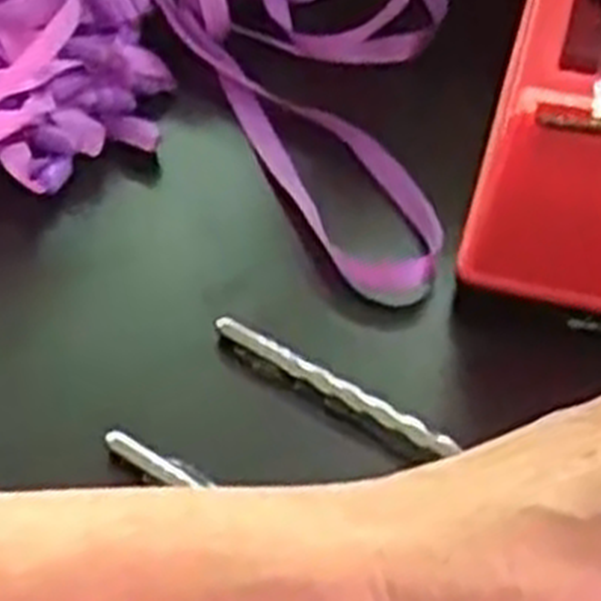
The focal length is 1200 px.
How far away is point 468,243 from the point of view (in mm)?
352

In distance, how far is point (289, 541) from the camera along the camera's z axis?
240 mm

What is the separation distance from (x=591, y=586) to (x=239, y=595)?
2.60 inches

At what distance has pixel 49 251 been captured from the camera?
0.383 m

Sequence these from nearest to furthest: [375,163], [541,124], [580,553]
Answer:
[580,553]
[541,124]
[375,163]

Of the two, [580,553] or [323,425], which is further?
[323,425]

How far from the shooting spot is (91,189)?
398 mm

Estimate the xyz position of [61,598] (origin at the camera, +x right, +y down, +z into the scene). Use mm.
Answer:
(-46, 57, 230)

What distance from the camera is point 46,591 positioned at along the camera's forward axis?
9.04 inches

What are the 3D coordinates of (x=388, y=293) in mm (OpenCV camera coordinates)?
(26, -2, 366)

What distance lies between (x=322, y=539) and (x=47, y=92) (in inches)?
8.64

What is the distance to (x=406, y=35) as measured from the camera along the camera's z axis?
1.470 ft

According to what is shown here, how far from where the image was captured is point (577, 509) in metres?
0.240

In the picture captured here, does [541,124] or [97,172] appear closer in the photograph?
[541,124]

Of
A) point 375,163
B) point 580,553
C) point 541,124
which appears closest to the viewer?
point 580,553

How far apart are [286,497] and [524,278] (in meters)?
0.128

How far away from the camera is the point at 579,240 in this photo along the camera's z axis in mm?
337

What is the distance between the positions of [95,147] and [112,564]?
0.200 meters

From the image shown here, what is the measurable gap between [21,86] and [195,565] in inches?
8.43

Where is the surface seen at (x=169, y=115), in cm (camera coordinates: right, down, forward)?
(-4.7, -6.7, 43.1)

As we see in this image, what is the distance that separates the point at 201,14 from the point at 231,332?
0.161 m

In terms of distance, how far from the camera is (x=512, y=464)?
25.7cm
